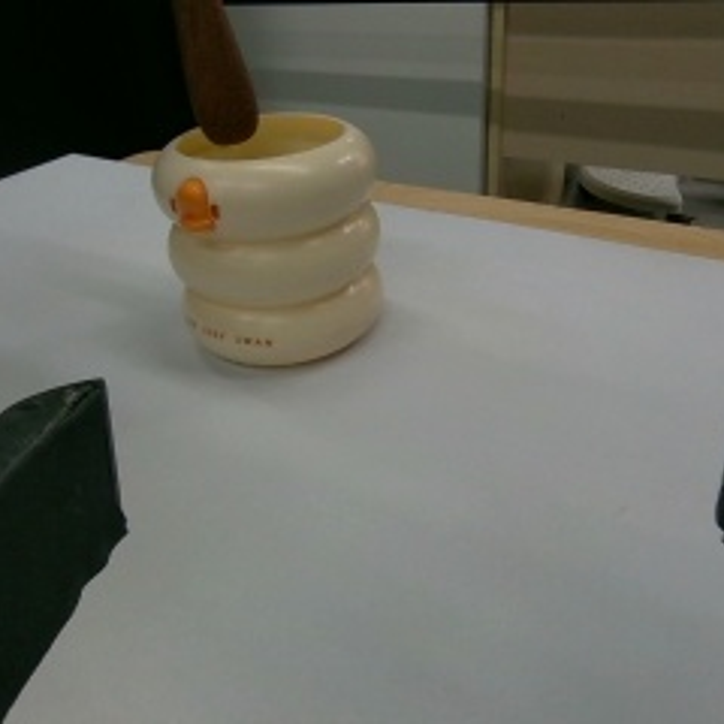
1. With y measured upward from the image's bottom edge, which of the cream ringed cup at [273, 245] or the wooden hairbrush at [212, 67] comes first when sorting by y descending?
The wooden hairbrush.
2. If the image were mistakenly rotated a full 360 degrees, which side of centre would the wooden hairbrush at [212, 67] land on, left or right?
Left.
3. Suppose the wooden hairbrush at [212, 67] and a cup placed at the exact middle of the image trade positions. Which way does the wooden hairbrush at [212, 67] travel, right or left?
Right.
